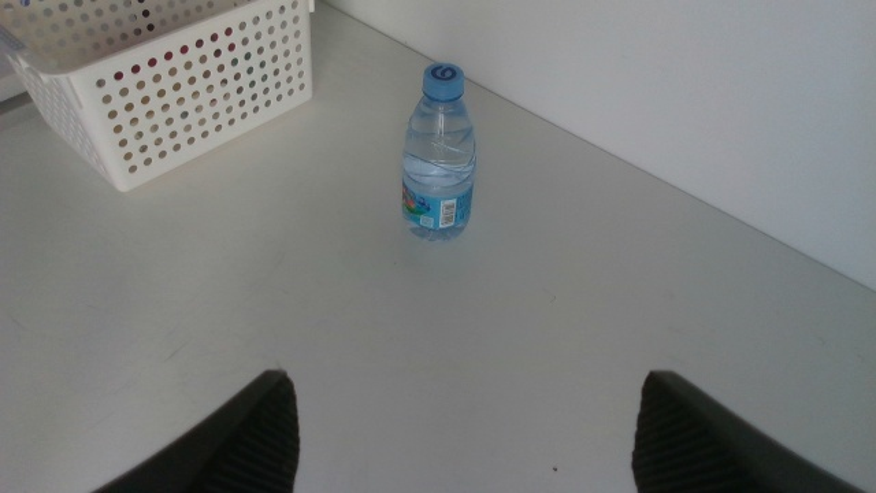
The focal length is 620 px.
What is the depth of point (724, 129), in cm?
58.4
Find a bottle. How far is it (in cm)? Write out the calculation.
Position in the image: (440, 159)
Edge pixels: (404, 152), (475, 152)
Apparent span = 475 - 404 = 71 px
Actual span ≈ 6.0 cm
Depth = focal length · actual span / apparent span = 620 · 6.0 / 71 = 52.4 cm
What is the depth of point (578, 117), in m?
0.686
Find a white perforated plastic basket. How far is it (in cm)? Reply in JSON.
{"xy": [156, 76], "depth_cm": 53.9}
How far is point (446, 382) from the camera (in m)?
0.484
